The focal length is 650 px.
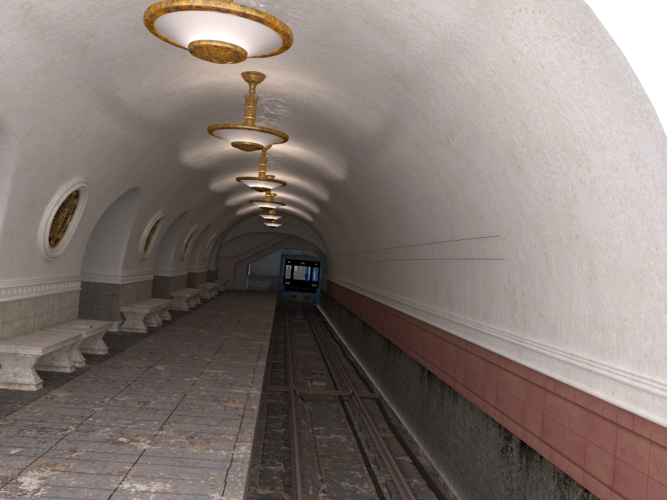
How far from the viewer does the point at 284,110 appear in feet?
32.4

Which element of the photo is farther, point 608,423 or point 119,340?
point 119,340

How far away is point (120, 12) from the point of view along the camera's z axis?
225 inches

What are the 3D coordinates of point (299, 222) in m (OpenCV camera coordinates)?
(-1.67, -1.34, 32.21)

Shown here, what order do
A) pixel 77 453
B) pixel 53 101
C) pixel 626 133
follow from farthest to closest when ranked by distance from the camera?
pixel 53 101, pixel 77 453, pixel 626 133

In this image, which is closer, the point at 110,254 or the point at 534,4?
the point at 534,4

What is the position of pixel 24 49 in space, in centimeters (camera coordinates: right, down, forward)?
(-260, -169, 549)

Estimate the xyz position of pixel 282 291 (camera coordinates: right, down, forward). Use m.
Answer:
(-2.73, 2.21, 34.98)

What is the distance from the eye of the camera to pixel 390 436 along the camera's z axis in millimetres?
10860

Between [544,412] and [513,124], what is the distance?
2428 mm

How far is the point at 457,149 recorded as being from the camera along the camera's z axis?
660 cm

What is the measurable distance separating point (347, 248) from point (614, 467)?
17.3 m

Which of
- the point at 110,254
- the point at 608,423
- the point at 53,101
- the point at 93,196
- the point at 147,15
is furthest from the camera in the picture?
the point at 110,254

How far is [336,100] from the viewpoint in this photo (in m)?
8.33

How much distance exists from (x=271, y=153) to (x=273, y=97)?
4913mm

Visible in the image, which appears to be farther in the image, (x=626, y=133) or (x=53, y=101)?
(x=53, y=101)

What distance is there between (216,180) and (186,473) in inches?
485

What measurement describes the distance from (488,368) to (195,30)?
4.70 meters

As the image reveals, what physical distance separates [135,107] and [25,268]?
2490 mm

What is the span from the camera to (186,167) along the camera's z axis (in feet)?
43.8

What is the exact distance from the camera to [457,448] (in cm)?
830

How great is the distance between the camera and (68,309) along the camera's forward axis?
10.2 metres

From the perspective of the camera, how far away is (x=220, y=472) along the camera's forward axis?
17.2 feet
